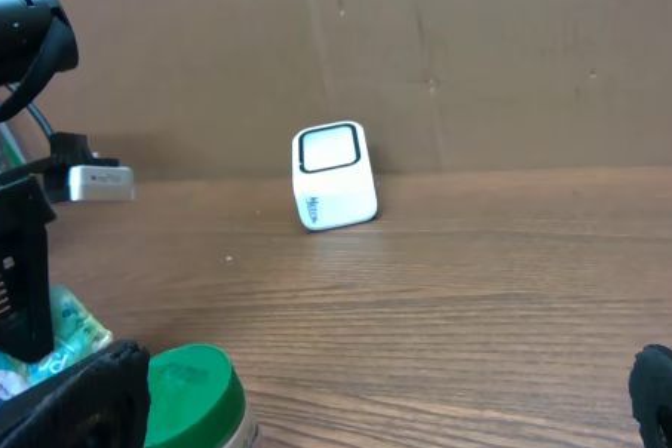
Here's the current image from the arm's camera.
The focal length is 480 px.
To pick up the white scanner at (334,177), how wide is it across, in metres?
0.089 metres wide.
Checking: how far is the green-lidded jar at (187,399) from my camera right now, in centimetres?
23.7 centimetres from the camera.
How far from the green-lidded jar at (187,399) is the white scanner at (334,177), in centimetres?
Estimated: 32.3 centimetres.
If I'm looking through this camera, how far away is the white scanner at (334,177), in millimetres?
536 millimetres, roughly.
